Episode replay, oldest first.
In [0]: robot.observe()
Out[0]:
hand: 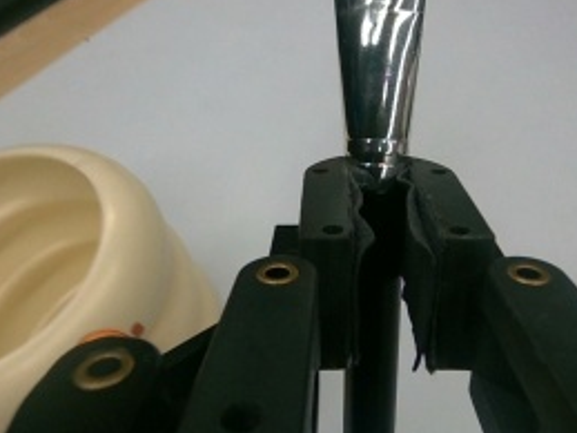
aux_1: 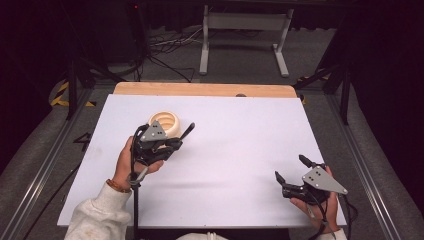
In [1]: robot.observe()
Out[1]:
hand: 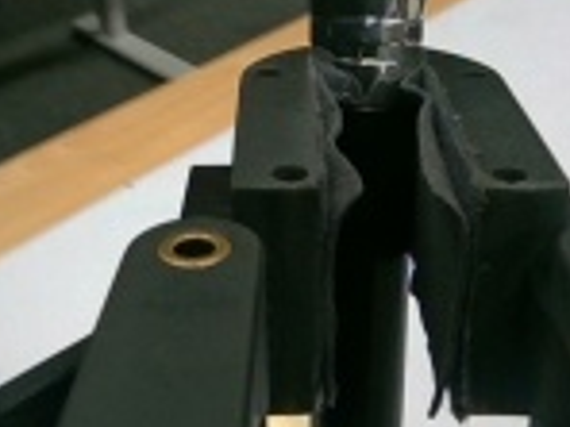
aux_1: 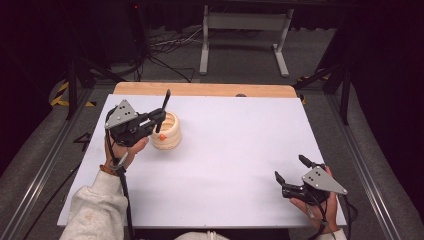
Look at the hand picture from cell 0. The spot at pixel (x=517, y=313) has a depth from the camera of 6 cm.
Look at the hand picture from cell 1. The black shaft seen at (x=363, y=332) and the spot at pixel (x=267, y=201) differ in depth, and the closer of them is the spot at pixel (x=267, y=201).
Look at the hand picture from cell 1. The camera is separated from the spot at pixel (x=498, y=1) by 60 cm.
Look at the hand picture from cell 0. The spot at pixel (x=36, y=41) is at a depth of 42 cm.
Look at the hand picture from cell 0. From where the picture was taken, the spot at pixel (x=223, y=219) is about 27 cm away.
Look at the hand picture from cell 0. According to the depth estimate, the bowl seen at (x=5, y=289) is 22 cm from the camera.
